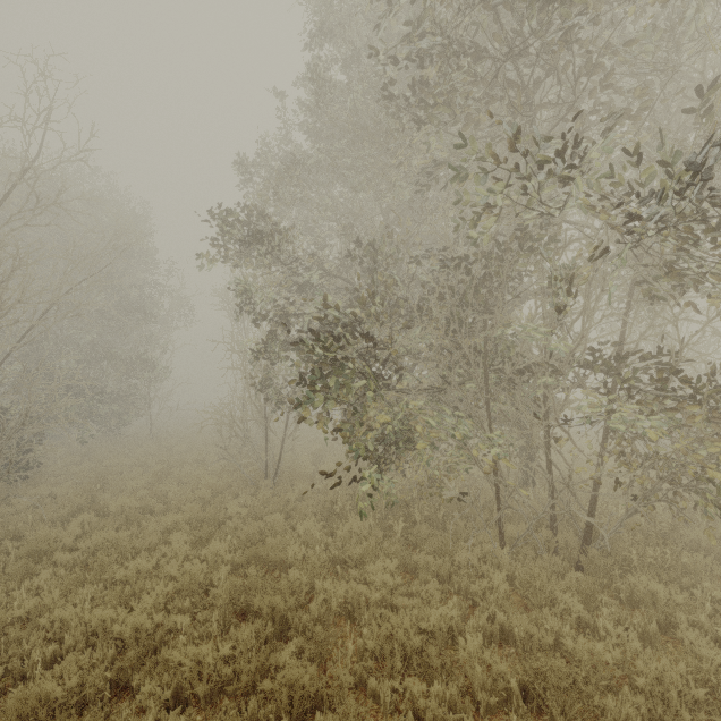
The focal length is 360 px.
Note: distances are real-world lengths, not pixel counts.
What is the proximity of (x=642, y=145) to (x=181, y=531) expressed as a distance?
41.1 ft

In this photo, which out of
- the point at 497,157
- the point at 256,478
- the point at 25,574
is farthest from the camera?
the point at 256,478

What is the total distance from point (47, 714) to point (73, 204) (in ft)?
70.0

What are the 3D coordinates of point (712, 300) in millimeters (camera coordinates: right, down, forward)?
(4302, -726, 4434)

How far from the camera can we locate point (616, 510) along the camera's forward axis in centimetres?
809

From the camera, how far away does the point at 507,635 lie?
498 centimetres

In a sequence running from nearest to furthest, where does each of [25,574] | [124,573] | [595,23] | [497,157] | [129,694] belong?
[497,157] < [129,694] < [595,23] < [124,573] < [25,574]

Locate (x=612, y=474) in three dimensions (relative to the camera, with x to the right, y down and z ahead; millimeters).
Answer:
(3859, 1745, 5551)

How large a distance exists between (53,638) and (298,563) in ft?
11.7

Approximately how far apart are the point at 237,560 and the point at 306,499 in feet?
10.6

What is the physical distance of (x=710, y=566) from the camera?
5.91 metres

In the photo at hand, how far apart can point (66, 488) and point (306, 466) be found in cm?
786

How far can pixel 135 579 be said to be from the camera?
6147mm

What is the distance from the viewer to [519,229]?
6.45 meters

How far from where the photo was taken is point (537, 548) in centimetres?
702

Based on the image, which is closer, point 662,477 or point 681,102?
point 662,477

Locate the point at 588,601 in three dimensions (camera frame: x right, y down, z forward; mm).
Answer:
(3365, 3550, 5343)

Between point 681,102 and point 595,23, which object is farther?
point 681,102

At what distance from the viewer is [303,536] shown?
298 inches

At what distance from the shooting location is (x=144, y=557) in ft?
23.3

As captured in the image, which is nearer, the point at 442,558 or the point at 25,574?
the point at 442,558

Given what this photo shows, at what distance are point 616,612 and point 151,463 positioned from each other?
54.2 ft

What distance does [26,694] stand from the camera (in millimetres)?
3685
